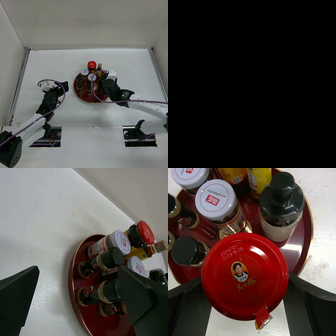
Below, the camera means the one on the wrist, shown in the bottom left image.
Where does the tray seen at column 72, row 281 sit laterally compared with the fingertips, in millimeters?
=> Left: 14 millimeters
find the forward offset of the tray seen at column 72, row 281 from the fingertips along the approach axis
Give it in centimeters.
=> ~4.9 centimeters
